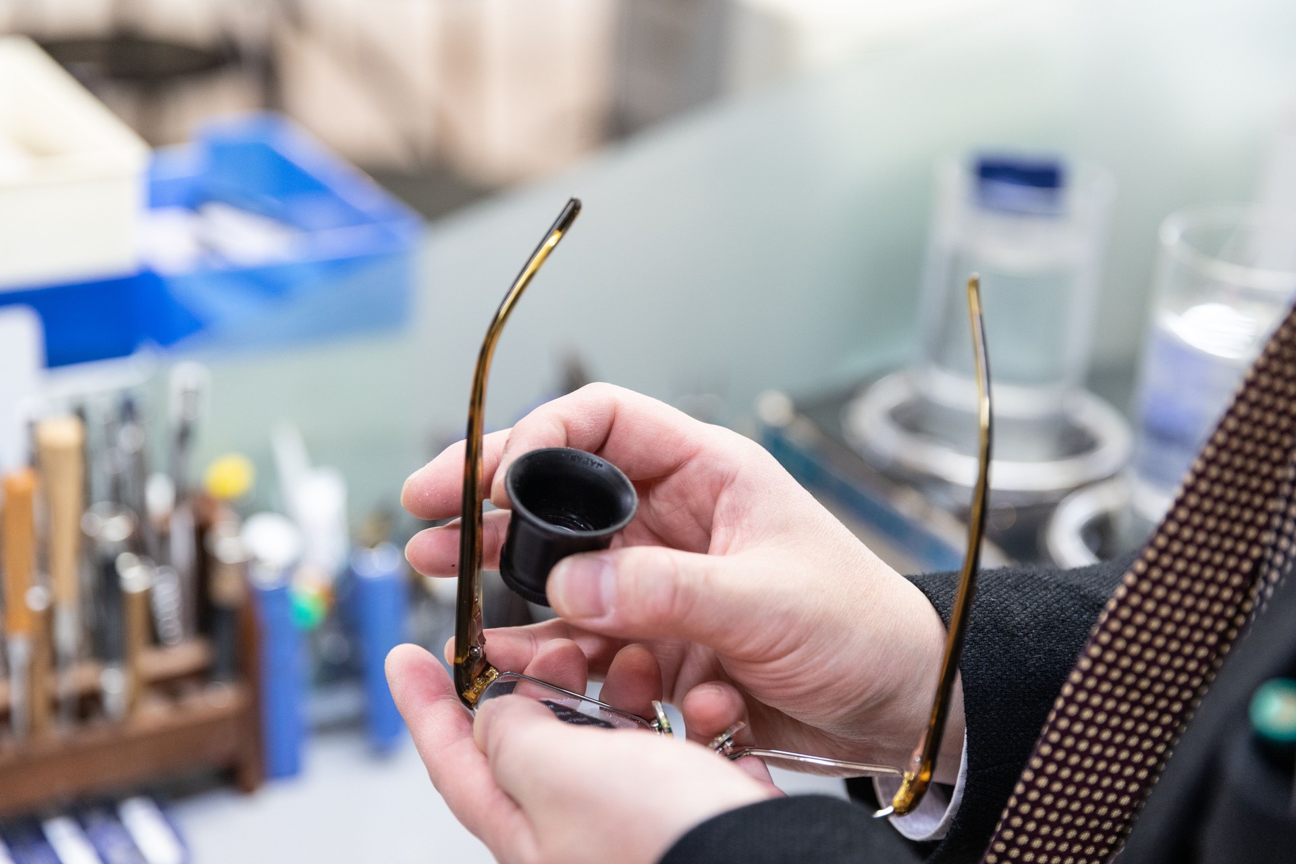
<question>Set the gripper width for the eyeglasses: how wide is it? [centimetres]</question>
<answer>13.6 cm</answer>
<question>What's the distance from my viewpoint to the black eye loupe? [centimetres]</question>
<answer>49.3 cm</answer>
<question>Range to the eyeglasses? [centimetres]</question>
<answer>51.5 cm</answer>
